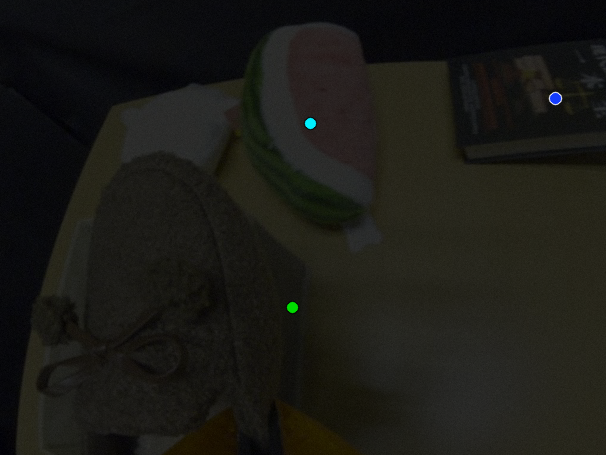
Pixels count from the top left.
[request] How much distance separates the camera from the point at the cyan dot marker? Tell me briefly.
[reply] 36.6 cm or so.
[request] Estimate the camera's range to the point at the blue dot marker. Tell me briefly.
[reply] The depth is 35.0 cm.
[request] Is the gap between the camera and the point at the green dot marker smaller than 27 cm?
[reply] no
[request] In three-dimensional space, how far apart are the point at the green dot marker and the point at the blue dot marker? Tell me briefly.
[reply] Close to 40.5 cm.
